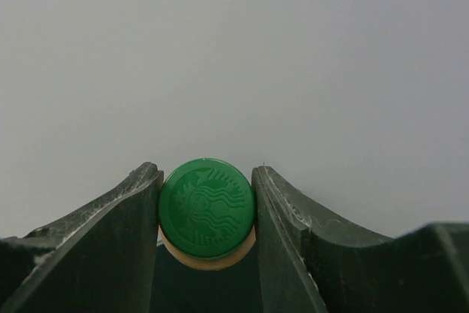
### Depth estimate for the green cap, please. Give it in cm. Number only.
12.1

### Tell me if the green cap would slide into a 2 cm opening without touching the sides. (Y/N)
N

